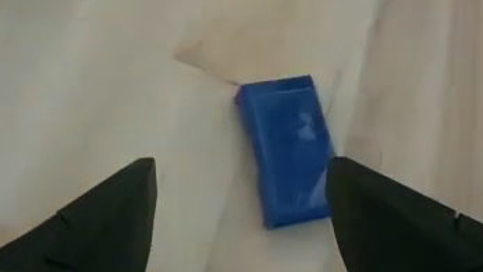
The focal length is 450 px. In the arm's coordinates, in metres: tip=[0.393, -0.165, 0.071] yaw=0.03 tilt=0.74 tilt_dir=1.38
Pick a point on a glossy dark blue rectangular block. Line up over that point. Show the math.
Glossy dark blue rectangular block: at (281, 116)
Spot straight below the gripper: (189, 215)
Gap right in the picture ≈ 0.038 m
Gap up in the picture ≈ 0.041 m
Picture right, in the arm's axes = (cos(yaw), sin(yaw)) = (cos(0.03), sin(0.03)) = (1.000, 0.030)
Picture up, in the arm's axes = (-sin(yaw), cos(yaw)) = (-0.030, 1.000)
Move = gap right × picture right + gap up × picture up = 0.038 × (1.000, 0.030) + 0.041 × (-0.030, 1.000) = (0.037, 0.042) m
Goal = tip + move = (0.393, -0.165) + (0.037, 0.042) = (0.430, -0.123) m
Distance to move = √(0.037² + 0.042²) = 0.056 m
Lined up before the move (within 0.02 m)? 0.056 ≥ 0.02, so no
